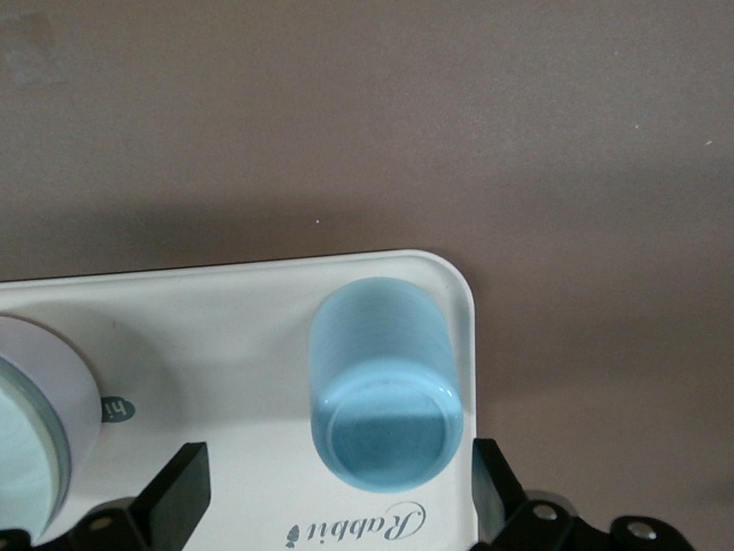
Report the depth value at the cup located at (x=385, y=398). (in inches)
About 6.1in.
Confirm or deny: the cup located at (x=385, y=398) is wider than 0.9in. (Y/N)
Y.
